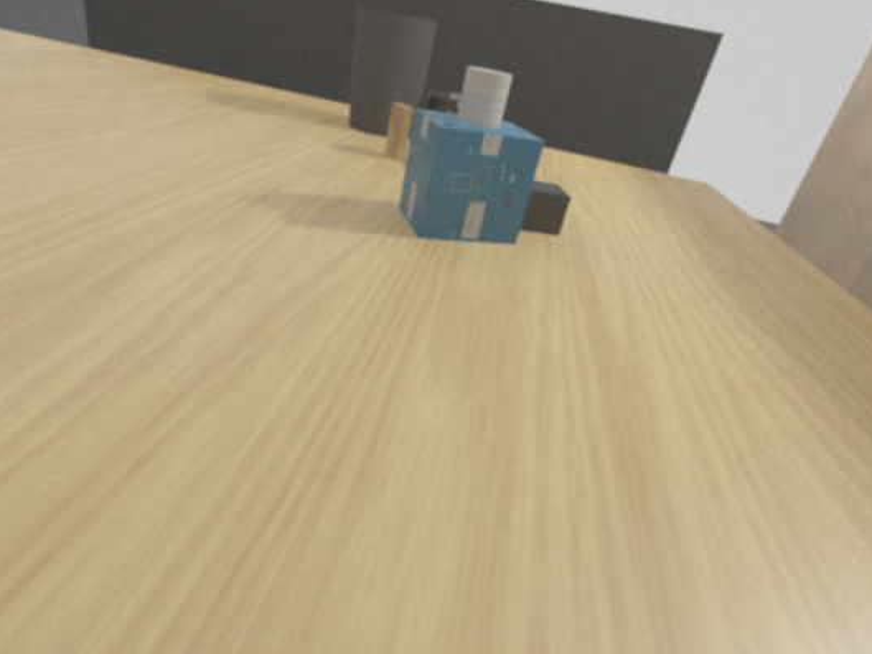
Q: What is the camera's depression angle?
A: 31 degrees
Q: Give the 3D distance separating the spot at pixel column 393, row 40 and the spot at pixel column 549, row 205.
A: 30.3 centimetres
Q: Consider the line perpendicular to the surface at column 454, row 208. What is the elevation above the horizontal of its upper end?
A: 0 degrees
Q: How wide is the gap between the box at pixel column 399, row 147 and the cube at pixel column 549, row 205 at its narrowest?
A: 15.5 centimetres
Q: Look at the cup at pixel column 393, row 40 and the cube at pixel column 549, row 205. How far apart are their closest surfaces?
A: 25.3 centimetres
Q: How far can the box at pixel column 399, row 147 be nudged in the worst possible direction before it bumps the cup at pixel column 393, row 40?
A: 8.0 centimetres
